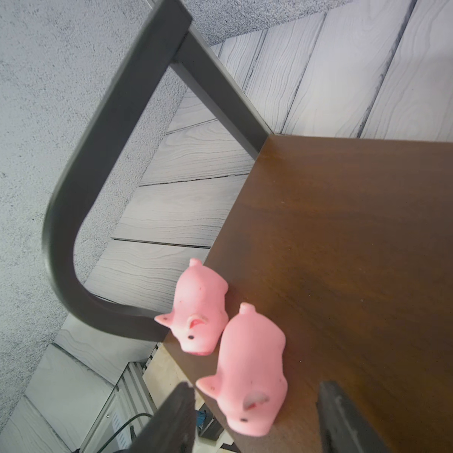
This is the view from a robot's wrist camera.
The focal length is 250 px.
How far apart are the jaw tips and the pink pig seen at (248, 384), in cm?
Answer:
1.3 centimetres.
